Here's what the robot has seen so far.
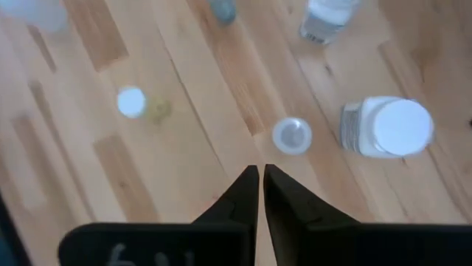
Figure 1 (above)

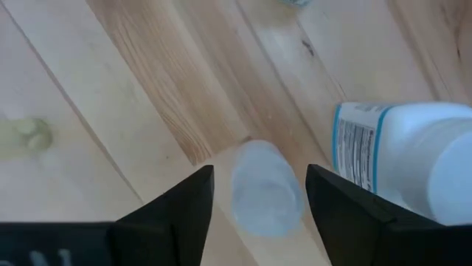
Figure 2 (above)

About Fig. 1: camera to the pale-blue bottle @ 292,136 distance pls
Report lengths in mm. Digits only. 255
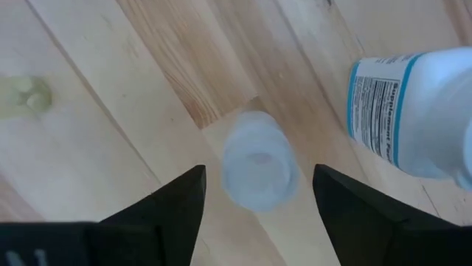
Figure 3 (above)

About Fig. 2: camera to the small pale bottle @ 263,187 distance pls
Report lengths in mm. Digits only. 102
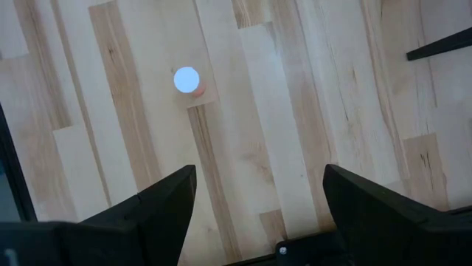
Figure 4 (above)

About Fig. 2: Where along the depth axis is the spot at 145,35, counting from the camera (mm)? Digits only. 147
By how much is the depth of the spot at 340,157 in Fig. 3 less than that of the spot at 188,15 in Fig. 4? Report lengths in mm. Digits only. 142
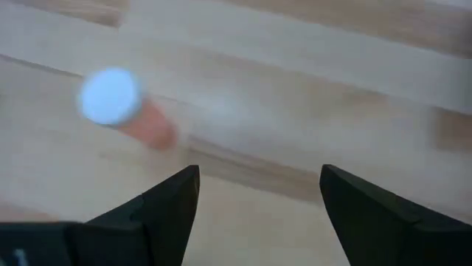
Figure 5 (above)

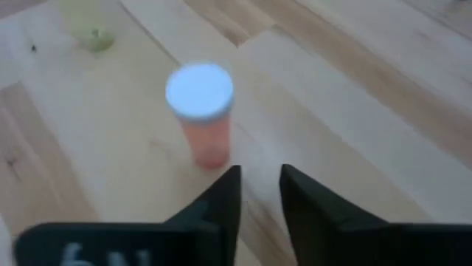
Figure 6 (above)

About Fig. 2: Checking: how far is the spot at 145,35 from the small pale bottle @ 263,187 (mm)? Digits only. 118
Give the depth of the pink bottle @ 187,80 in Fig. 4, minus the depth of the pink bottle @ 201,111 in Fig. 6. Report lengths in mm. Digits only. 149
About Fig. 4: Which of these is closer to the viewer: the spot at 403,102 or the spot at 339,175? spot at 339,175
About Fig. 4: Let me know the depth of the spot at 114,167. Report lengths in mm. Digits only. 314
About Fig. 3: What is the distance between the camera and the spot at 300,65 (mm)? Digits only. 142
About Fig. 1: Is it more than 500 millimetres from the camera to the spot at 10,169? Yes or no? No
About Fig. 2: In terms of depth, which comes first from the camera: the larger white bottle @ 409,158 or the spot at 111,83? larger white bottle @ 409,158
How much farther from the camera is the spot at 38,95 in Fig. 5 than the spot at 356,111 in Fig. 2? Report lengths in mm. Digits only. 47
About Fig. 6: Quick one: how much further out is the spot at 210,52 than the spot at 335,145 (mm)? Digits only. 35
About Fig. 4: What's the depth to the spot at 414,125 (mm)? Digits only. 311
